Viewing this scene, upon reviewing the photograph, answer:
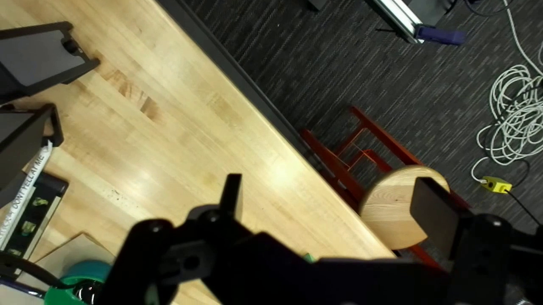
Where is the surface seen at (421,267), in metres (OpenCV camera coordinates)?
(0.045, 0.035, 0.094)

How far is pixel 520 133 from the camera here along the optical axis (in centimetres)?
182.1

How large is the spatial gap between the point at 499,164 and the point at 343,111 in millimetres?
1094

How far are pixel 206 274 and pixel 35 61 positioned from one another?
0.330 m

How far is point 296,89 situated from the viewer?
1.500 metres

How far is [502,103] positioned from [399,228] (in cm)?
119.2

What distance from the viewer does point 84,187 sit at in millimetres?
505

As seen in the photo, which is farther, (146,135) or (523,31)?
(523,31)

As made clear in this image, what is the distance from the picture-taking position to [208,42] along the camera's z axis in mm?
1331

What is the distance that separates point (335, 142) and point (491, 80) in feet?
2.955

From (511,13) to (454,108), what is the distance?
1.665 ft

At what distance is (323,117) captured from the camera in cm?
157.8

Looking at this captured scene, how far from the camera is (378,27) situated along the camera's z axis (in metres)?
1.454

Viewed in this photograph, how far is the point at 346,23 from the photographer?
142.3 centimetres

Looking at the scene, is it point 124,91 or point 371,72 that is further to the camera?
point 371,72

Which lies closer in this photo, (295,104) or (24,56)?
(24,56)

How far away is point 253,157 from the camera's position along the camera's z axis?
0.534 m

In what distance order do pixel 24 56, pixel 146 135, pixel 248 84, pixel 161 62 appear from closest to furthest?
pixel 24 56, pixel 161 62, pixel 146 135, pixel 248 84

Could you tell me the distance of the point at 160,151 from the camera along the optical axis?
0.503 m

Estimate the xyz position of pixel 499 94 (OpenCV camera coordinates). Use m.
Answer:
(1.245, -0.317, 1.700)

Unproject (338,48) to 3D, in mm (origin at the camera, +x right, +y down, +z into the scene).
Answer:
(313, -492, 1460)

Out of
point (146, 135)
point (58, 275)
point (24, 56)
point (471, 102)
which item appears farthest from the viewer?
point (471, 102)

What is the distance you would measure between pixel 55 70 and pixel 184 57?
16.7cm
